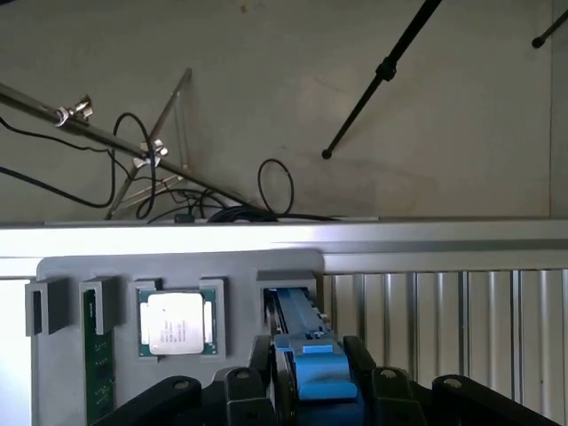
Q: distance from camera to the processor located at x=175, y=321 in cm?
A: 23.8 cm.
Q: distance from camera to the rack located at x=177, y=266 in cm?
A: 25.2 cm.
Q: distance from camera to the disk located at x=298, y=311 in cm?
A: 16.1 cm.
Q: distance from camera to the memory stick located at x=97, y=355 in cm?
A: 23.4 cm.
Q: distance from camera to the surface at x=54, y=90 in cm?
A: 108.6 cm.
